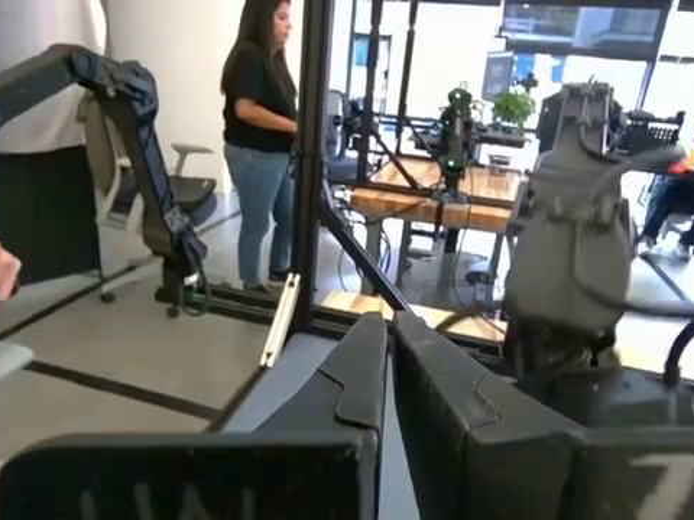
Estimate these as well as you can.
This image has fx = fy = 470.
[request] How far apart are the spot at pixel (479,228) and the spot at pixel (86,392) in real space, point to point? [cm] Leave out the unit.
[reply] 180.9
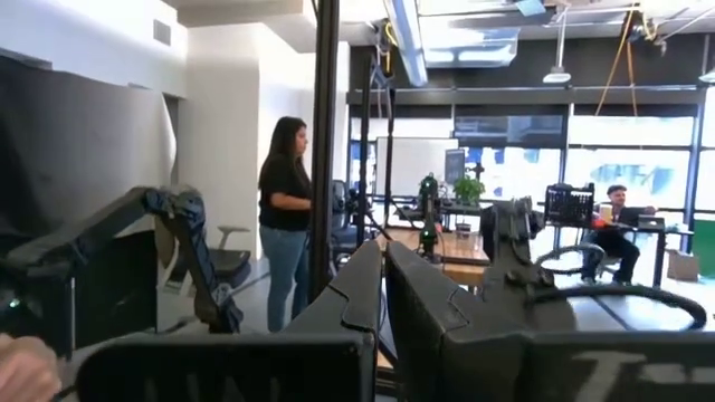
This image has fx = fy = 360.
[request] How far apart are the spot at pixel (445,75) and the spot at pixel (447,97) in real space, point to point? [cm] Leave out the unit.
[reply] 31.3
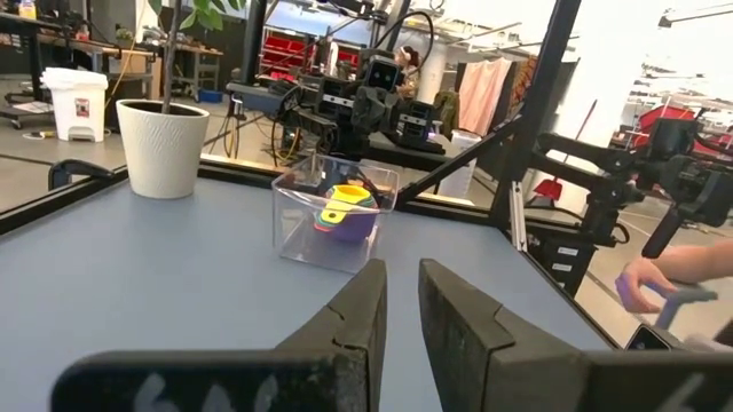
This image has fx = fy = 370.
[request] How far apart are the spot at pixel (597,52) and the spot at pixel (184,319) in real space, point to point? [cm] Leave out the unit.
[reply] 479.9
